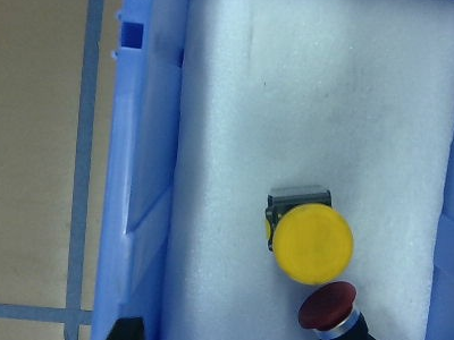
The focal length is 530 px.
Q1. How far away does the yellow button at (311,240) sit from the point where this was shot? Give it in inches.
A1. around 10 inches

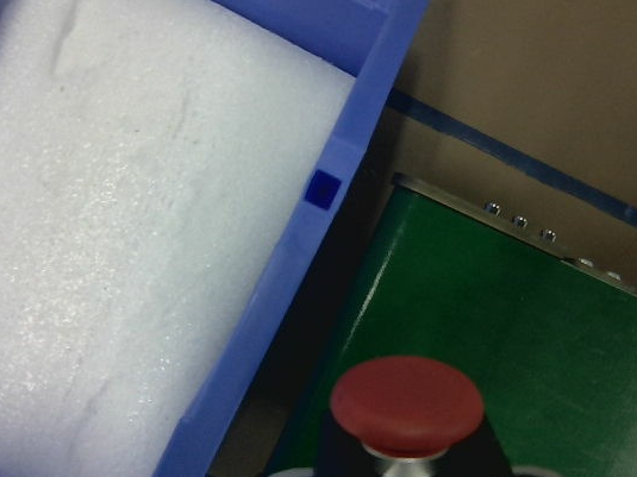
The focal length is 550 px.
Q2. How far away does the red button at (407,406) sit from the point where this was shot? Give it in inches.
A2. around 6 inches

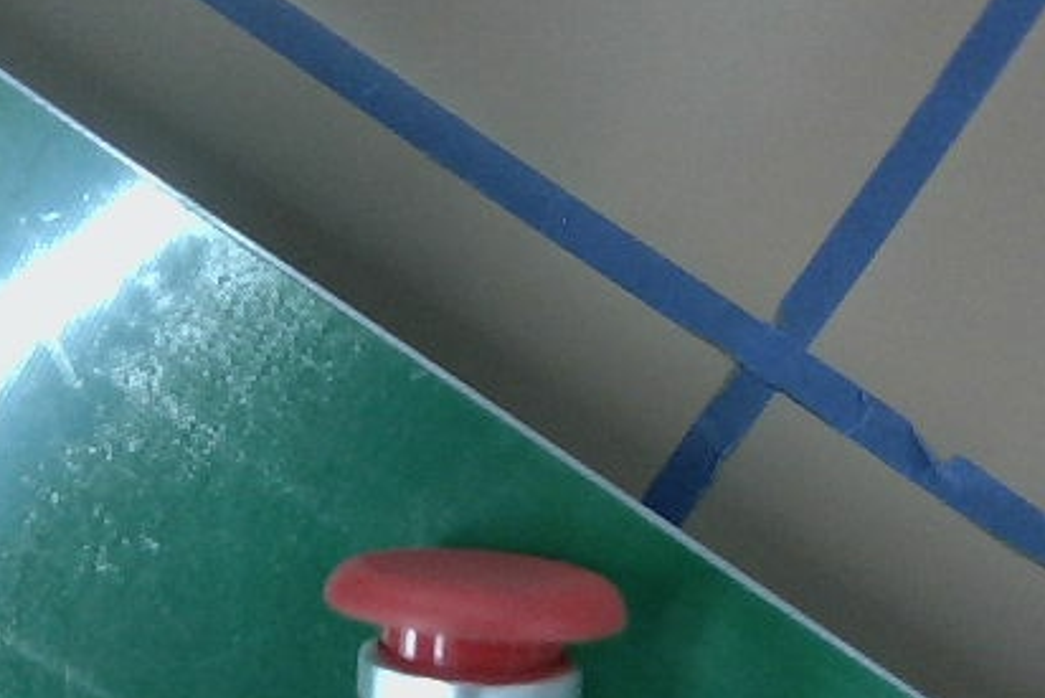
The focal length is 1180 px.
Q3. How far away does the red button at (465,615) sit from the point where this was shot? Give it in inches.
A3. around 6 inches

